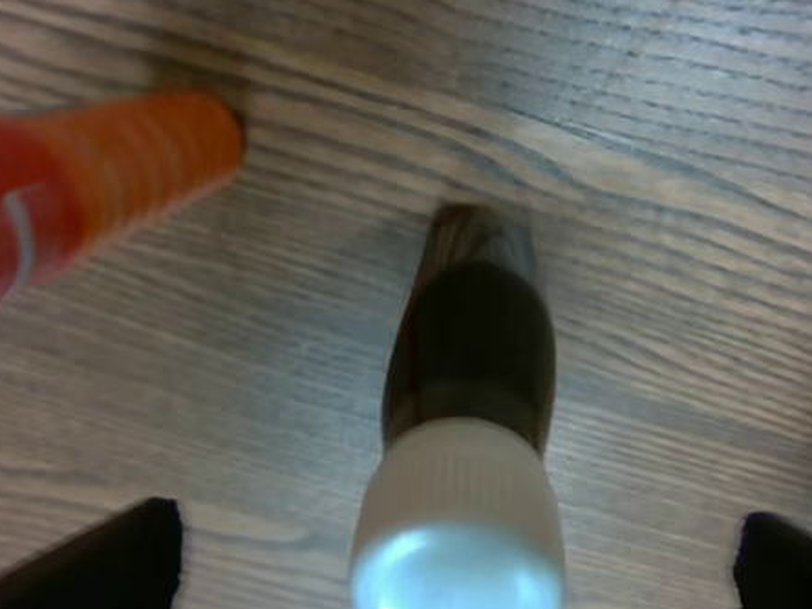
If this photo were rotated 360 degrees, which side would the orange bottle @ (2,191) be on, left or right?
left
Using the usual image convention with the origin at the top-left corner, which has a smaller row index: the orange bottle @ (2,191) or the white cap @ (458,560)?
the orange bottle
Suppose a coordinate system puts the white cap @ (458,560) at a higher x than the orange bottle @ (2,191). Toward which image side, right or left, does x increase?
right
